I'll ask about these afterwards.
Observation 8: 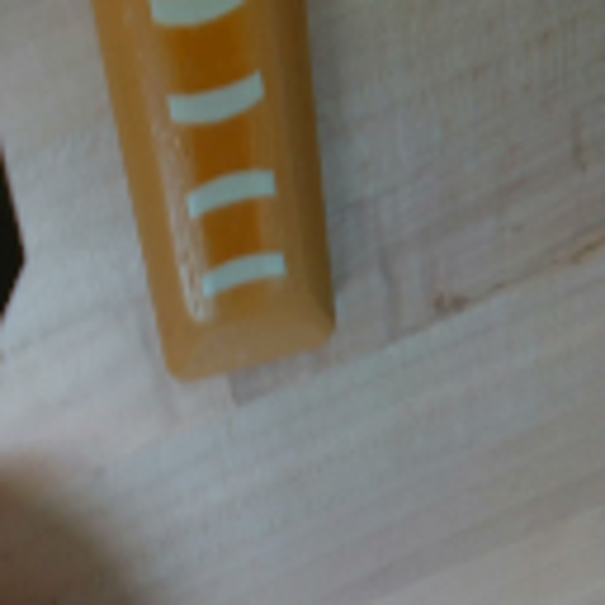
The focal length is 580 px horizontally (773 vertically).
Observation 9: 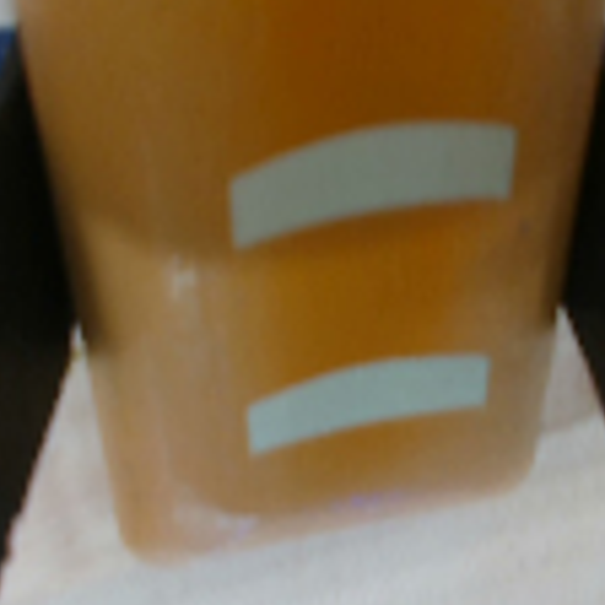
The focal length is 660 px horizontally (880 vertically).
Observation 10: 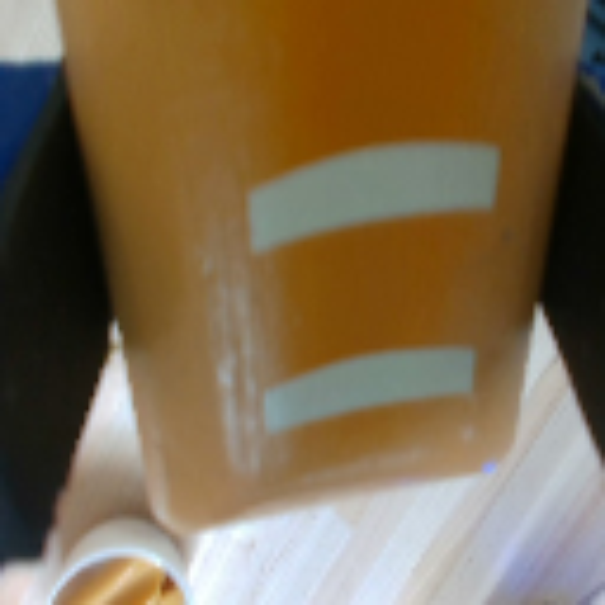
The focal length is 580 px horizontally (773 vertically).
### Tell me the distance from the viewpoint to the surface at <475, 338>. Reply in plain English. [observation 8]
The surface at <475, 338> sits 19.0 centimeters from the camera.

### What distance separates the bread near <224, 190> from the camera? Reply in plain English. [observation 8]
In camera coordinates, the bread near <224, 190> has a depth of 14.6 centimeters.

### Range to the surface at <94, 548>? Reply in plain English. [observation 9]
Along the camera's viewing axis, the surface at <94, 548> is 11.2 centimeters out.

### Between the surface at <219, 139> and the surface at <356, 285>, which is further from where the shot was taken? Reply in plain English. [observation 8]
Given the surface at <356, 285> and the surface at <219, 139>, the farther one from the lens is the surface at <356, 285>.

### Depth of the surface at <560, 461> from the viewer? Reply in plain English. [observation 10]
The range from the camera to the surface at <560, 461> is 50.6 centimeters.

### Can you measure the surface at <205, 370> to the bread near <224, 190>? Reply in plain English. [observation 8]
The vector from the surface at <205, 370> to the bread near <224, 190> has a length of 4.1 centimeters.

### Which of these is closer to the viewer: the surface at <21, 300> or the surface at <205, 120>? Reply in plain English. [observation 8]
Depth-wise, of the surface at <21, 300> and the surface at <205, 120>, the nearer is the surface at <205, 120>.

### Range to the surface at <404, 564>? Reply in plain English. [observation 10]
Looking through the camera, the surface at <404, 564> is about 50.4 centimeters away.

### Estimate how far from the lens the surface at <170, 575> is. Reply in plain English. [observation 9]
The estimated depth of the surface at <170, 575> from the camera is 11.7 centimeters.

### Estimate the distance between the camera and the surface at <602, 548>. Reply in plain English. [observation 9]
The surface at <602, 548> has a depth from the camera of 13.0 centimeters.

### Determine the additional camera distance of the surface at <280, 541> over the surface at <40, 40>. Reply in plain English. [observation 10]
Taking the surface at <40, 40> as the reference, the surface at <280, 541> is farther away by 12.1 centimeters.

